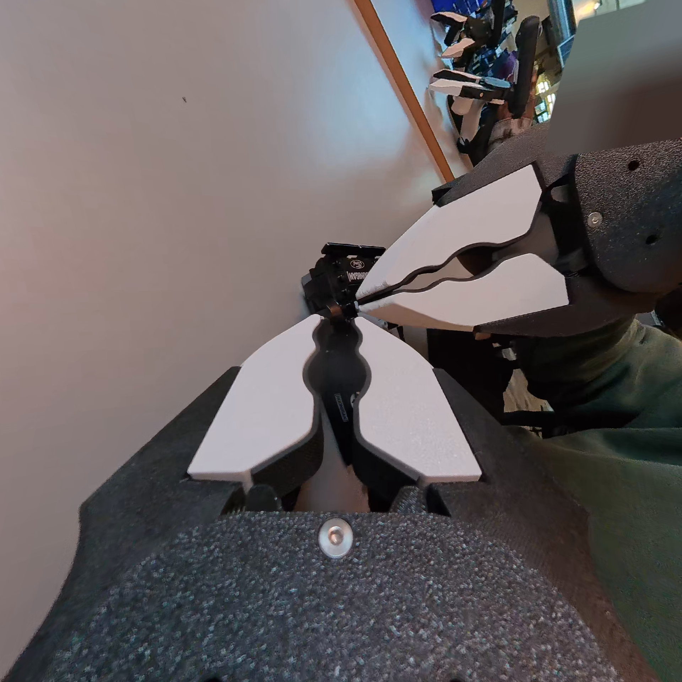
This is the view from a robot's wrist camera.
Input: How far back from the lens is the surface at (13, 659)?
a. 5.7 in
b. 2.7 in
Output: b
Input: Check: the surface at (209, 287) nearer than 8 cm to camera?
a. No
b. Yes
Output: a
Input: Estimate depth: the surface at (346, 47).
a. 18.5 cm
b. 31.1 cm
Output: b
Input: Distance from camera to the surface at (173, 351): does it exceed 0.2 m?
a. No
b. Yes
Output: a
